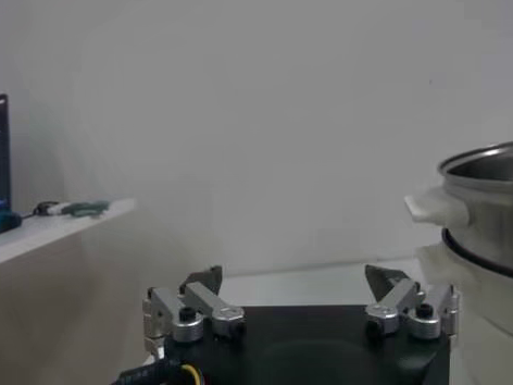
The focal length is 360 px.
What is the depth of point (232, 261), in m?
0.77
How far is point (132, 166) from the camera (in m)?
0.76
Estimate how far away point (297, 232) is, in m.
0.73
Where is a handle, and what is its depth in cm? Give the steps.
Position in the image: (436, 208)
Endpoints: (407, 207), (466, 207)
Size in pixels = 466 - 407 = 59 px
True size: about 5.2 cm
Depth = focal length * true size / size in pixels = 360 * 5.2 / 59 = 31.7 cm
